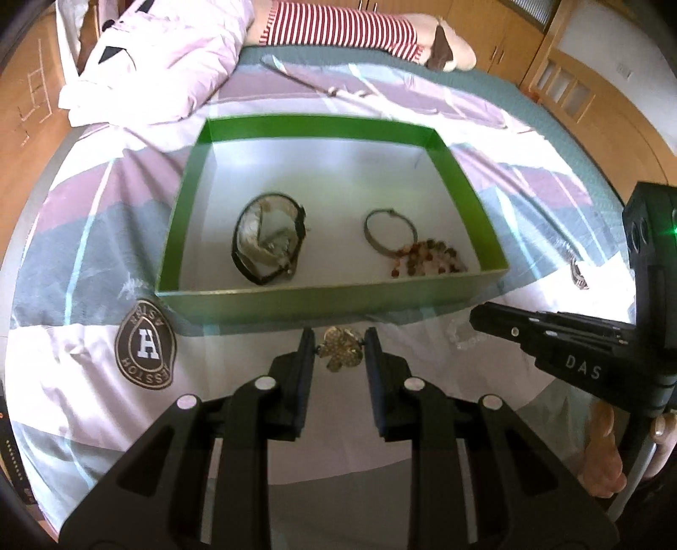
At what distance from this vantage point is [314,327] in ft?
0.712

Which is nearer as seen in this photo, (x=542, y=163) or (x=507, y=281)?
(x=507, y=281)

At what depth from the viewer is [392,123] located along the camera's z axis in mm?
269

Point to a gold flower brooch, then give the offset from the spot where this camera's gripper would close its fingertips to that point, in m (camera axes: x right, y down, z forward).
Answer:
(342, 348), offset (0.002, 0.003, -0.011)

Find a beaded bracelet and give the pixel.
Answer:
(427, 257)

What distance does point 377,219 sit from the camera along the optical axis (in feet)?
0.925

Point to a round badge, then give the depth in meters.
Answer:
[145, 342], 0.181 meters

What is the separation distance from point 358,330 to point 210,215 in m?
0.191

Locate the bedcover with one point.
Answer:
[84, 262]

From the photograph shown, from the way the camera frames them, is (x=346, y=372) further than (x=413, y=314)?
No

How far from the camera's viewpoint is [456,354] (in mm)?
224

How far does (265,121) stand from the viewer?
0.796ft

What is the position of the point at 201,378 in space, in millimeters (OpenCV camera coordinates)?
(-113, 89, 179)

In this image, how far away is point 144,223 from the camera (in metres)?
0.232

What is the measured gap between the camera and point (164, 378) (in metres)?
0.171

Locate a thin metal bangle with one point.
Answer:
(389,231)

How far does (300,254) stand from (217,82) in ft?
1.360

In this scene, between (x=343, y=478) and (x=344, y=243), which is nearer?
(x=343, y=478)

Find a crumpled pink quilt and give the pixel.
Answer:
(169,54)

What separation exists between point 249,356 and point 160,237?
0.522 ft

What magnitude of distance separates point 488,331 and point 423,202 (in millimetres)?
197

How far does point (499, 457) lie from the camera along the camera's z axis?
4.2 cm

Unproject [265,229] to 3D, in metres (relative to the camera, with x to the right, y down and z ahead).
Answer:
(-0.073, -0.040, 0.251)
